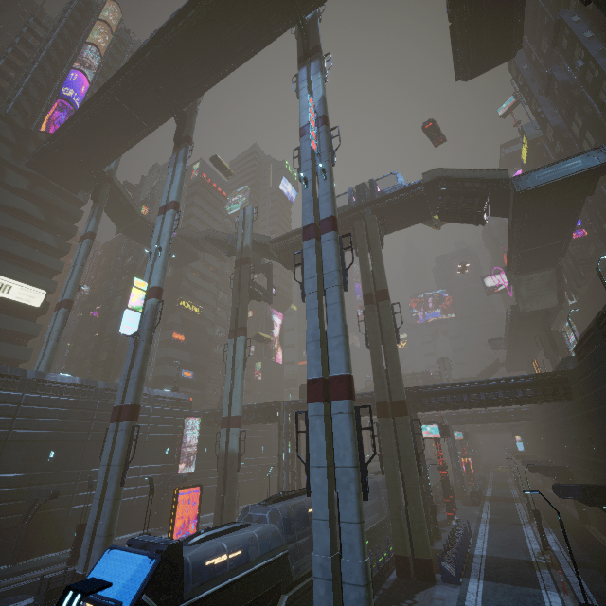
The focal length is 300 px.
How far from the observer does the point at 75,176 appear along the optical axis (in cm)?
4109

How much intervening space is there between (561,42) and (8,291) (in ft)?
219

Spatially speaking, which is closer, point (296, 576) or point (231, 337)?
point (296, 576)

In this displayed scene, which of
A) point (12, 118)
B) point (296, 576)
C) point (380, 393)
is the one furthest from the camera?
point (12, 118)

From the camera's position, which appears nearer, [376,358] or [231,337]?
[376,358]

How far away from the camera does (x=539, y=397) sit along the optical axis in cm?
2405

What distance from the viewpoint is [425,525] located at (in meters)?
18.6

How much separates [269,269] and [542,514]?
4281 cm

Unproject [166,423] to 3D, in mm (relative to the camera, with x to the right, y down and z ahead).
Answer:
(-16186, 14281, 35844)

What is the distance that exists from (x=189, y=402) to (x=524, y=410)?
50019 mm

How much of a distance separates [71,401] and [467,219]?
4074cm

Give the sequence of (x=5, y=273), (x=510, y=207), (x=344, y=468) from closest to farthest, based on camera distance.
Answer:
(x=344, y=468) → (x=510, y=207) → (x=5, y=273)

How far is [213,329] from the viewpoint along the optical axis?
63906 millimetres

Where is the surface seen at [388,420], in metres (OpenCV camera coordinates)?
(6.12, 8.42, 21.64)

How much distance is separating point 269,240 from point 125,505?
3191 centimetres

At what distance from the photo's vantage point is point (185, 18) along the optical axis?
2670 centimetres

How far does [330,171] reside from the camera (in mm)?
18891

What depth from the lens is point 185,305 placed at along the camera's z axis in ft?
179

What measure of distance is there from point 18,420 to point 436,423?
39.2 meters

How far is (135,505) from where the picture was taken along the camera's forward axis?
30.9m

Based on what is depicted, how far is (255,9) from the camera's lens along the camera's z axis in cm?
2592

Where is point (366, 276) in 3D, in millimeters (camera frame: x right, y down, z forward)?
(5669, -2394, 26875)

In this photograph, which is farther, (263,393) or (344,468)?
(263,393)
